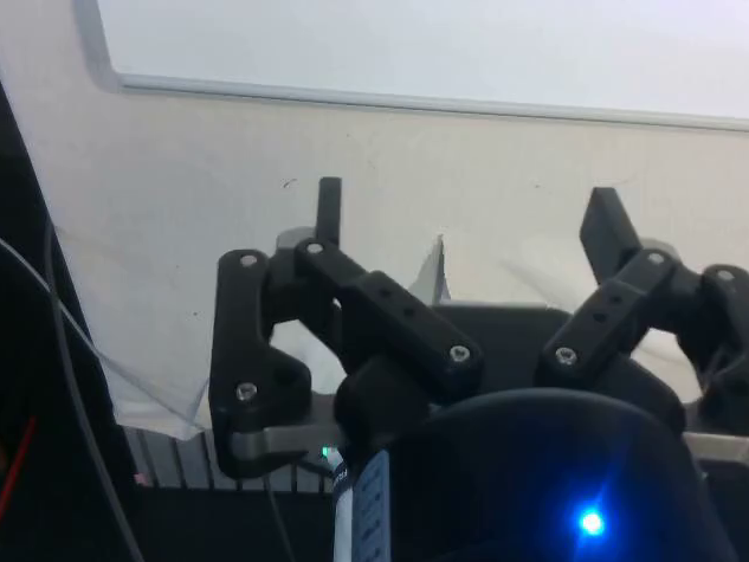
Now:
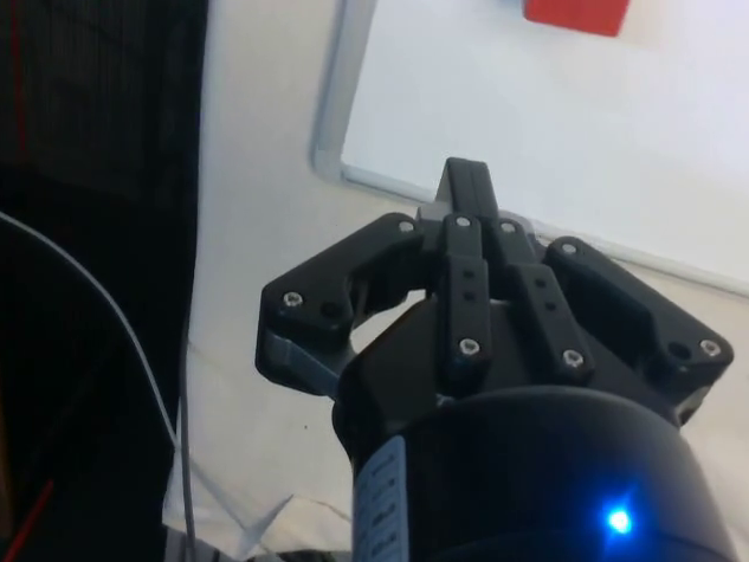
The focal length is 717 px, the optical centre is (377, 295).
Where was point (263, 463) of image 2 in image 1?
[172, 352]
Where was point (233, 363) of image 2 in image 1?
[109, 271]
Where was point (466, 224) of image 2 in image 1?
moved
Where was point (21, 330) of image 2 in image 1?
out of view
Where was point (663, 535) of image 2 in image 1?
on the gripper
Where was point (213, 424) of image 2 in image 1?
[116, 328]
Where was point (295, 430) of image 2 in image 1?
[185, 318]
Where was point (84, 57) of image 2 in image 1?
out of view
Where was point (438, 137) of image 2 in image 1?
[185, 32]
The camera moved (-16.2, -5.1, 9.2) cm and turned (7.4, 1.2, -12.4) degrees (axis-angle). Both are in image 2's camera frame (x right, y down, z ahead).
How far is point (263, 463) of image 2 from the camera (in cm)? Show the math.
Same point in image 1: (172, 352)
Lens distortion: small
Without the rotation = (172, 352) rotated by (-7.4, -1.2, 12.4) degrees = (135, 398)
Disparity in x = 135 - 263 = -128 px
Pixels from centre = 135 - 377 = -242 px
Depth = (focal length × move right - pixels from centre × move ahead) / disparity = (717 × (-16.2) - (-242) × 9.2) / (-128) = (-11615.4 - (-2226.4)) / (-128) = -9389 / (-128) = 73.4 cm
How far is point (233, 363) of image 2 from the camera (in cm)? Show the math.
Same point in image 1: (109, 271)
Lens distortion: small
Without the rotation = (109, 271) rotated by (-7.4, -1.2, 12.4) degrees = (94, 304)
Disparity in x = 94 - 233 = -139 px
Pixels from centre = 94 - 377 = -283 px
Depth = (focal length × move right - pixels from centre × move ahead) / disparity = (717 × (-16.2) - (-283) × 9.2) / (-139) = (-11615.4 - (-2603.6)) / (-139) = -9011.8 / (-139) = 64.8 cm
